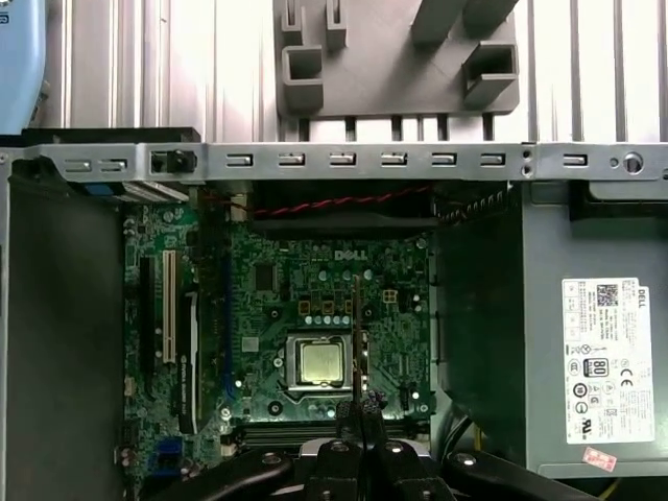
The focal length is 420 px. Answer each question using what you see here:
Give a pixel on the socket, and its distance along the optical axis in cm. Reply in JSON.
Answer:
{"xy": [318, 362], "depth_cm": 32.6}

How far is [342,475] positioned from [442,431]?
277 millimetres

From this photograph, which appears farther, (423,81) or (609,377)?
(423,81)

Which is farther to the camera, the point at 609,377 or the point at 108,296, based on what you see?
the point at 108,296

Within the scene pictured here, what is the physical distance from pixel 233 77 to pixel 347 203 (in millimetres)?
220

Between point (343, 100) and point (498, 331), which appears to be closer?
point (498, 331)

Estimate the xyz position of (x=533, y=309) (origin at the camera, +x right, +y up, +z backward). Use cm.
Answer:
(9.5, -2.5, -19.4)

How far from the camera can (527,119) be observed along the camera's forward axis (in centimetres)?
35.6

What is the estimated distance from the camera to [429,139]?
1.158 feet

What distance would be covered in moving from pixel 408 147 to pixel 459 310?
5.90 inches

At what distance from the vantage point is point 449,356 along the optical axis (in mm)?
311

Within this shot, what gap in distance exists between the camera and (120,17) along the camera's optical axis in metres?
0.348

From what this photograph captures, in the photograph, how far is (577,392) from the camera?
193mm

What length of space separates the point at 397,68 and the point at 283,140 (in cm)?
11.4

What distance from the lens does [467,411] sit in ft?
0.897

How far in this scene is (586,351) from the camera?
194mm

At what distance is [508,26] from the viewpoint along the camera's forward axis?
1.158 ft

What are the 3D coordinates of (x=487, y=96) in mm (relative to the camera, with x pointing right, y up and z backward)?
(127, 131, -336)
